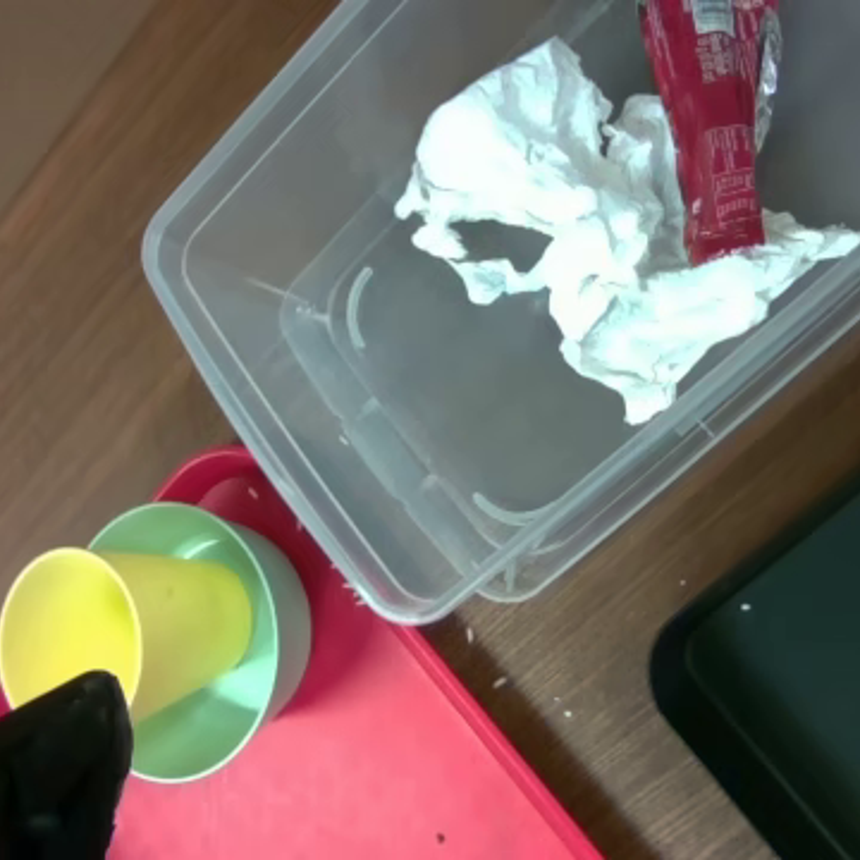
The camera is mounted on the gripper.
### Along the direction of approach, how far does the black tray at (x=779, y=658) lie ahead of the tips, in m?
Roughly 0.161 m.

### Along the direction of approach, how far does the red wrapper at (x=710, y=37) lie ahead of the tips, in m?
Roughly 0.263 m.

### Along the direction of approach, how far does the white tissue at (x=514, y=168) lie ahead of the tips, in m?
Roughly 0.229 m.

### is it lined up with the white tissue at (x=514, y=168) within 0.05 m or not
yep

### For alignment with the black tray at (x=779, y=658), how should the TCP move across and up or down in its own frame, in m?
In the gripper's own frame, pointing the fingers straight at the black tray at (x=779, y=658) calls for a shift of 0.106 m right and 0.132 m down.

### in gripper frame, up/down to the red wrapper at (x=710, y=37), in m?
Shift 0.085 m up to line up.

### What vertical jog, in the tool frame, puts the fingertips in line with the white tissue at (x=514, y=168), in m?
The TCP, moving up or down in the gripper's own frame to center on the white tissue at (x=514, y=168), needs to go 0.039 m up.

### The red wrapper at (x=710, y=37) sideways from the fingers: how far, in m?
Roughly 0.080 m right.

